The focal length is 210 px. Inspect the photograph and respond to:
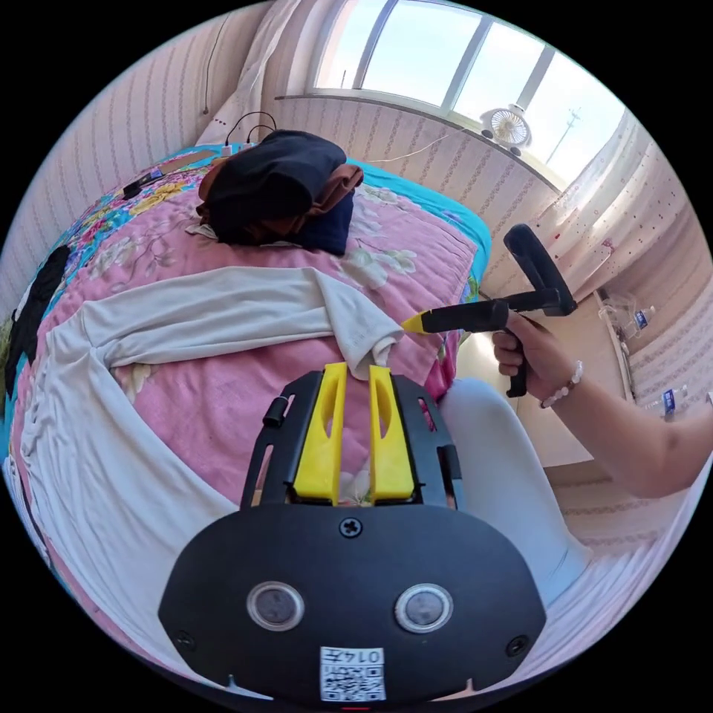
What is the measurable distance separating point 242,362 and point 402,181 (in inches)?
34.25

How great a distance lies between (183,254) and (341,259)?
31.4 cm

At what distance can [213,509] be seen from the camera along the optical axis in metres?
0.158

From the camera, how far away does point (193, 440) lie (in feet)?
0.604

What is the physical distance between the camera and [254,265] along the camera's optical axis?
0.972 ft

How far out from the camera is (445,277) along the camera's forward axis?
15.53 inches

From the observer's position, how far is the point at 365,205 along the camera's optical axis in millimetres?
463

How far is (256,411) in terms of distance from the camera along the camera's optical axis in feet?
0.697

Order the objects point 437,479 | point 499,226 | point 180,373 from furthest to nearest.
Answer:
1. point 499,226
2. point 180,373
3. point 437,479

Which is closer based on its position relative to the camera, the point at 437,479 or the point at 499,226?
the point at 437,479

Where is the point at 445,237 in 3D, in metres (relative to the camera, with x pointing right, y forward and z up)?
(0.234, 0.472, 0.339)

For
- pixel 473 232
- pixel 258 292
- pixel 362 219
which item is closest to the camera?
pixel 258 292

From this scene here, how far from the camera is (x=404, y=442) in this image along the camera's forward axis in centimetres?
7.7

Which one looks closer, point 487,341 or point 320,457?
point 320,457

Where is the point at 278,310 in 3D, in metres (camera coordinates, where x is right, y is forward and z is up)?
(-0.107, 0.266, 0.073)

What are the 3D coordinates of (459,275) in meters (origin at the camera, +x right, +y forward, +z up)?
(0.227, 0.412, 0.197)

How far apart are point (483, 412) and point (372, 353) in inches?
8.39

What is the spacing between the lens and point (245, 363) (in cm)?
23.2

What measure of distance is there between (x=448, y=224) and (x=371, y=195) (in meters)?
0.249

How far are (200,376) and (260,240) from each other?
263mm

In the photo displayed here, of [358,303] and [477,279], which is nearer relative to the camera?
[358,303]

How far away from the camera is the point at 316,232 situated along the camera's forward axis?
0.330m

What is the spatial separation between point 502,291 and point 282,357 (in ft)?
5.677
